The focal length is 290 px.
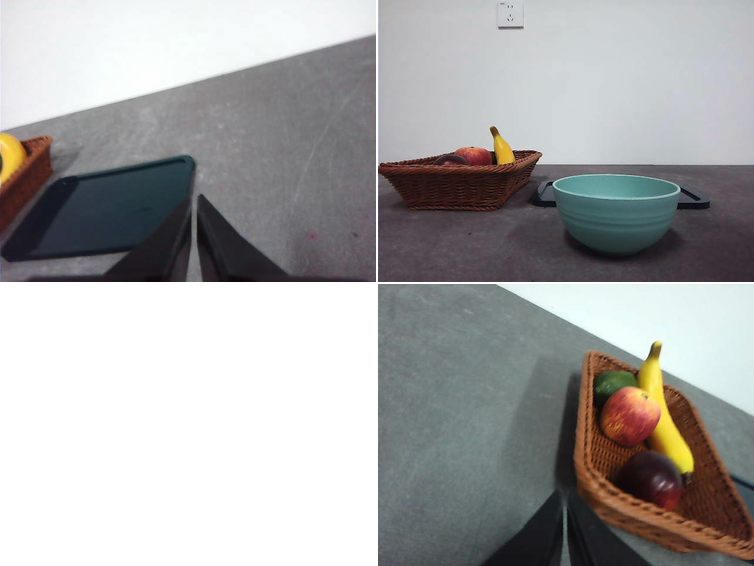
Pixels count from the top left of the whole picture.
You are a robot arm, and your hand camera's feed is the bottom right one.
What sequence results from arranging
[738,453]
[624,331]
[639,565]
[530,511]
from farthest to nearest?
[624,331] > [738,453] > [530,511] > [639,565]

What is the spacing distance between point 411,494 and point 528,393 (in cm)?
20.7

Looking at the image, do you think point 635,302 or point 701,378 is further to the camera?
point 701,378

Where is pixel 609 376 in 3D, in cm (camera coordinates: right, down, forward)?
(6.0, -6.8, 40.5)

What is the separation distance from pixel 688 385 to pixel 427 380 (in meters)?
0.65

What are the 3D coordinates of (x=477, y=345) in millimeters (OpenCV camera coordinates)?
(-130, -118, 427)

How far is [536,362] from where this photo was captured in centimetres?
47.0

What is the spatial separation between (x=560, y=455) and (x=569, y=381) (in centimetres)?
18.2

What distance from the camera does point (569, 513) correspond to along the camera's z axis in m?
0.10

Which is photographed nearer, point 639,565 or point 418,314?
point 639,565

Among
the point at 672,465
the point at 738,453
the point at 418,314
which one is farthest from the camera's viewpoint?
the point at 738,453

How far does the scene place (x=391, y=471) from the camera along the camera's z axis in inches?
8.85

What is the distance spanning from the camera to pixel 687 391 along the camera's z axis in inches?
28.10

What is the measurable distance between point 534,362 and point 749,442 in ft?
1.67

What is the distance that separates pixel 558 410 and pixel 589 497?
166 millimetres

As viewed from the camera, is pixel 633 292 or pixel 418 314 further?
pixel 633 292

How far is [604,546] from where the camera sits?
0.08 meters

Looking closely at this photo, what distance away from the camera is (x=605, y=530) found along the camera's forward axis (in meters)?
0.09

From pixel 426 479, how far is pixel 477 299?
0.44 metres

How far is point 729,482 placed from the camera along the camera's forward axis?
328 millimetres

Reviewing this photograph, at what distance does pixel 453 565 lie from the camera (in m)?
0.20

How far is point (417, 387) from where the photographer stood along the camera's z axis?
305mm

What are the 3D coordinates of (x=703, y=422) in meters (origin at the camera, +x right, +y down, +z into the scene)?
(0.290, -0.005, 0.610)
